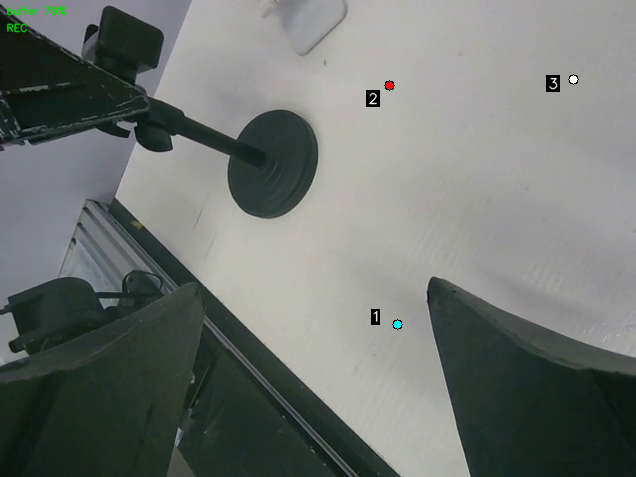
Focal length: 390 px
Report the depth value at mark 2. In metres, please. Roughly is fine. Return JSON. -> {"estimate_m": 0.34}
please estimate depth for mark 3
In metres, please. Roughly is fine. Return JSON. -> {"estimate_m": 0.26}
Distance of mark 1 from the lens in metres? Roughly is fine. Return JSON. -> {"estimate_m": 0.30}
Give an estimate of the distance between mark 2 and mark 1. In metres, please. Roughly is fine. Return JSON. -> {"estimate_m": 0.20}
